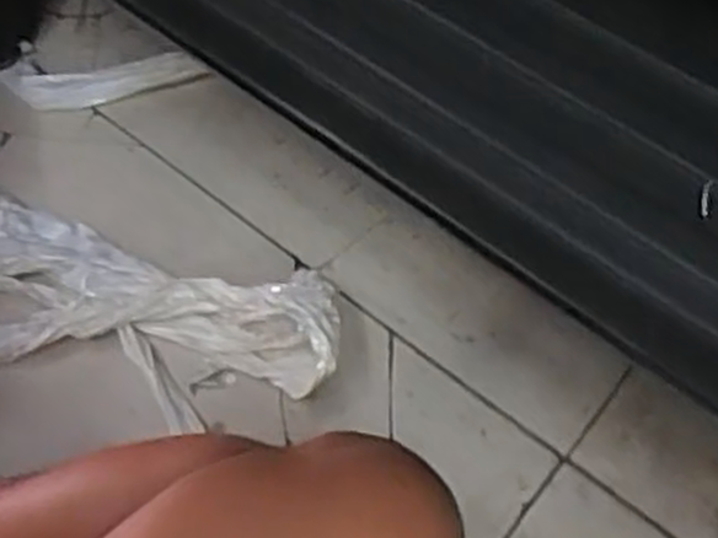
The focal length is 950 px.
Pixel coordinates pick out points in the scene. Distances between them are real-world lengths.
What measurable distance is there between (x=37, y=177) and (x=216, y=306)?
0.209m

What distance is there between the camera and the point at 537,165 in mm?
292

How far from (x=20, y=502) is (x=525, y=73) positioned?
38.6 cm

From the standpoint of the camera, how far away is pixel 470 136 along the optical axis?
0.977 feet

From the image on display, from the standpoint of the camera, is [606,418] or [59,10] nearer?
[606,418]

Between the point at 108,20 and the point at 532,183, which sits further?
the point at 108,20

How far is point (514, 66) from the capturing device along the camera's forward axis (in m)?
0.310

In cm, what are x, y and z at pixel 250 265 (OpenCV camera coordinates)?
(-8.3, -0.3, 72.8)

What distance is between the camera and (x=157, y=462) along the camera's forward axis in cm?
52.6

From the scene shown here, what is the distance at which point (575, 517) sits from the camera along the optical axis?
62.5 centimetres

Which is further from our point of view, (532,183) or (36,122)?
(36,122)

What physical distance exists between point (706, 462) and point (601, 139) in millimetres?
414

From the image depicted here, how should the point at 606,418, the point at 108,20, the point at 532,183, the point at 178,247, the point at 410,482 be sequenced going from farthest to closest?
the point at 108,20, the point at 178,247, the point at 606,418, the point at 410,482, the point at 532,183

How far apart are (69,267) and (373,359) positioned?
0.777 ft

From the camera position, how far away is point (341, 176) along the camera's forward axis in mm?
766

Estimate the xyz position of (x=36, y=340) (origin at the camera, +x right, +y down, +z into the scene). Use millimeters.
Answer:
(-229, 50, 677)

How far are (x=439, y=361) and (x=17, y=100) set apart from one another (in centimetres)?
42.4

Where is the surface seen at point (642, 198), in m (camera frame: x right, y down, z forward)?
(0.084, -0.021, 0.284)

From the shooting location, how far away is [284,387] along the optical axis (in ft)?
2.109

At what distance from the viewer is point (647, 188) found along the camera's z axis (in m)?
0.286

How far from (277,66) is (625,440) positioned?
17.03 inches

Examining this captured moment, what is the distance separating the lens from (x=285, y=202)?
0.759 meters

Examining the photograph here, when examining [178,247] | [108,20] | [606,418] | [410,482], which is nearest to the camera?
[410,482]
